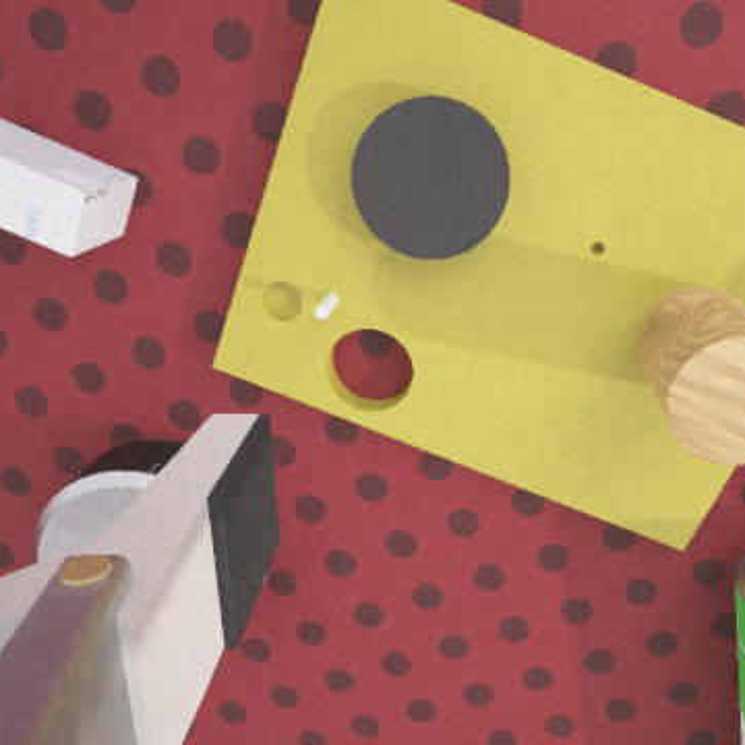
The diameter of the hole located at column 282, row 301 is 1.4 cm.
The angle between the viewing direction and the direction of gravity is 23 deg.
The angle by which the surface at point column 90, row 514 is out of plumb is 90 deg.
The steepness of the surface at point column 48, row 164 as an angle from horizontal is 89 deg.
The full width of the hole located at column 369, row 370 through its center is 3.2 cm.
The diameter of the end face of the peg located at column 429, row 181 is 5.0 cm.
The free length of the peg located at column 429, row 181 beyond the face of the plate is 1.0 cm.
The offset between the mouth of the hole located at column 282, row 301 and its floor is 0.4 cm.
